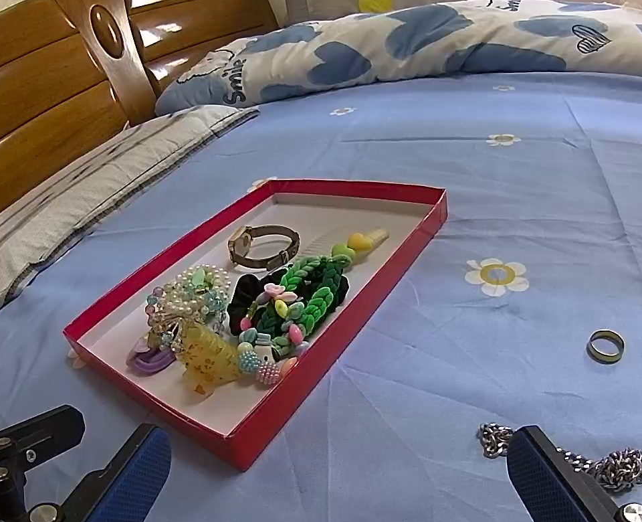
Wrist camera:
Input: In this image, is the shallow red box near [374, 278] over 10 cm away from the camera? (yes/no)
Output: Yes
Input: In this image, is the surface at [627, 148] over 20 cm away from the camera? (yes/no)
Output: Yes
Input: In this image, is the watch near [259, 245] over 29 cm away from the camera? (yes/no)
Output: Yes
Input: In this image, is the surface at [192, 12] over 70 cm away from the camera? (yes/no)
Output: Yes
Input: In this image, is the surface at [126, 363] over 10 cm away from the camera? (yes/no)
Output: Yes
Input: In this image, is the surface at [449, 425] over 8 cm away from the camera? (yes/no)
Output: Yes
